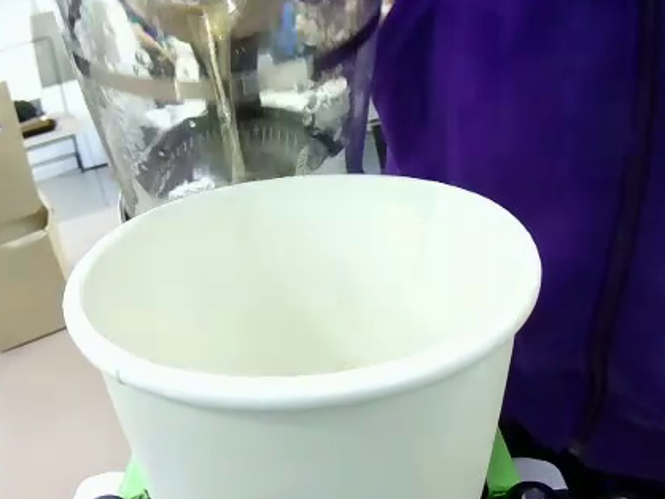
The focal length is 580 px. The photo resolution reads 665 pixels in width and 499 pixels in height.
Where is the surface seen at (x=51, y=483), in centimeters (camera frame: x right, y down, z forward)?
(-16.2, 13.7, 29.1)

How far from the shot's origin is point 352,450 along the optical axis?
0.07 metres

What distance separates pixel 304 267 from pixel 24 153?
0.46m

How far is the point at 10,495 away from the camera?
0.28 metres

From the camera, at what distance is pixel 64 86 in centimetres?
559.6

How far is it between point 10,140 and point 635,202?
1.648 ft

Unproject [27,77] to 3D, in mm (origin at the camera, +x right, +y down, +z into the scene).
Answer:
(-3184, -1870, 5370)

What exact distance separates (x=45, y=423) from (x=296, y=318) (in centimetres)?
29.5

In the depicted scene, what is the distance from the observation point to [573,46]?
21.2cm

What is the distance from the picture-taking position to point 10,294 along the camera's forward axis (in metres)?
0.44

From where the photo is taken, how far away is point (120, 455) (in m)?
0.32

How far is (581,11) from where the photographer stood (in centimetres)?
20.5

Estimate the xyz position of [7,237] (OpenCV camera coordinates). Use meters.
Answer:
(-0.318, -0.014, 0.508)

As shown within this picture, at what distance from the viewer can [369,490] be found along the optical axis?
0.252 feet

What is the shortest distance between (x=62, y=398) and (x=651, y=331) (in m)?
0.37

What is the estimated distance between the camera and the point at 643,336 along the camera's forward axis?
22.9 centimetres
